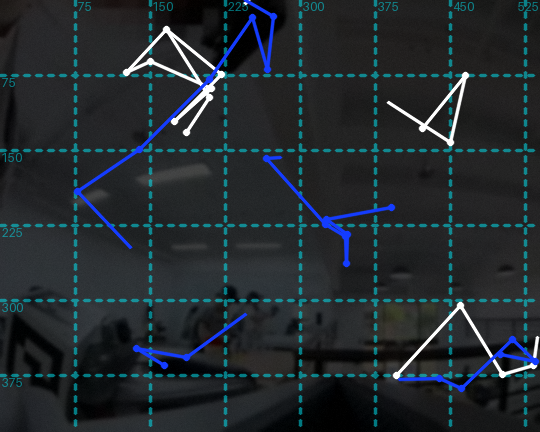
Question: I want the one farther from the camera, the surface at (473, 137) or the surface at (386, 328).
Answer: It would be the surface at (386, 328).

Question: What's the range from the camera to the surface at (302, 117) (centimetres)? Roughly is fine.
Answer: Looks like 106 cm.

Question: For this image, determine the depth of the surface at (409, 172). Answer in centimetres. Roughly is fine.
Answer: The surface at (409, 172) sits about 323 cm away.

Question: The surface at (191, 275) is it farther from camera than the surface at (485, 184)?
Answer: Yes

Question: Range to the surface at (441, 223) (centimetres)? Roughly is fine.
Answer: Looks like 393 cm.

